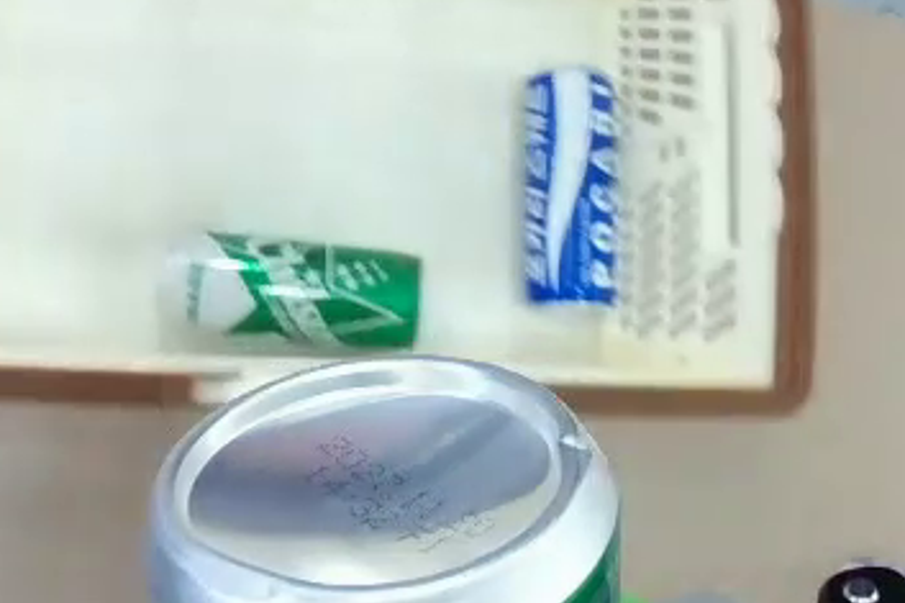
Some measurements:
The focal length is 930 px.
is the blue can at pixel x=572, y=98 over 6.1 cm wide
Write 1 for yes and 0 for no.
0
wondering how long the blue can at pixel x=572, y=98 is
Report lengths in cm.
12.9 cm
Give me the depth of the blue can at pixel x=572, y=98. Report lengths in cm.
50.0 cm
